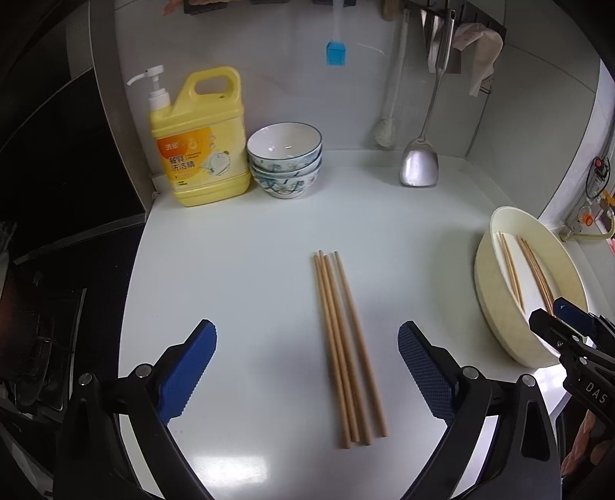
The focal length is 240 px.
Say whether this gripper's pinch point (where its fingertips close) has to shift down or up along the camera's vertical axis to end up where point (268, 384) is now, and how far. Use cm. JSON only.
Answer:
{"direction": "down", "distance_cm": 9.6}

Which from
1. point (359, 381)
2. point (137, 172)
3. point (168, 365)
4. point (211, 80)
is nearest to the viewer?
point (168, 365)

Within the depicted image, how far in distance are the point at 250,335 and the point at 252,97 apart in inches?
14.26

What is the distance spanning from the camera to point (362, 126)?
15.84 inches

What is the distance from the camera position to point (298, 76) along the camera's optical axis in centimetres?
30.7

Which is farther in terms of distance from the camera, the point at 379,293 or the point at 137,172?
the point at 137,172

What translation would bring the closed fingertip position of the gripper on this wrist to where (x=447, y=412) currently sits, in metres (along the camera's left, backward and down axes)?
(-0.048, 0.074, 0.018)

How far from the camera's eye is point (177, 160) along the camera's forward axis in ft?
0.955

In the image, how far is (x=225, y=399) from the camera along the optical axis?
202mm

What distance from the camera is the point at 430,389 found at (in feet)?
0.239

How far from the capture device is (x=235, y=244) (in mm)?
327

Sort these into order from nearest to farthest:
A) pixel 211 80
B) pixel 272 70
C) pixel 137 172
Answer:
pixel 211 80
pixel 272 70
pixel 137 172

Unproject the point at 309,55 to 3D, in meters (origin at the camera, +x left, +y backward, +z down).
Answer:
(-0.004, -0.278, -0.325)

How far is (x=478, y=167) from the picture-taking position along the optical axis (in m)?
0.460

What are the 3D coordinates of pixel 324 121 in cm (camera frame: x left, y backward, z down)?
(-3.2, -38.4, -24.9)

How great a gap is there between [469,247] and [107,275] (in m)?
0.614

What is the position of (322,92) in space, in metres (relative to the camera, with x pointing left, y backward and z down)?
(-0.027, -0.337, -0.285)

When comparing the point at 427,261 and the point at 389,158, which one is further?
the point at 389,158

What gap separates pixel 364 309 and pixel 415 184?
0.978ft

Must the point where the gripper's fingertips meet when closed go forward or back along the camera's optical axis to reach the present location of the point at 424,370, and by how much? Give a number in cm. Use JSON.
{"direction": "back", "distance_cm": 5.0}

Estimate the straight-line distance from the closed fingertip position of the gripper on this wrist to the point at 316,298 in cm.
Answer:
15.1

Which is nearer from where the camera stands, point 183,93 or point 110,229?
point 183,93

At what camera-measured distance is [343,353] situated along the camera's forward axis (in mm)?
236

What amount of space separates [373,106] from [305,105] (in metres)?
0.131

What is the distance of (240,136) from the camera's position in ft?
1.006

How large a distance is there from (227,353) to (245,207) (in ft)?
0.775

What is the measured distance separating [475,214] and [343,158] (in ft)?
1.003
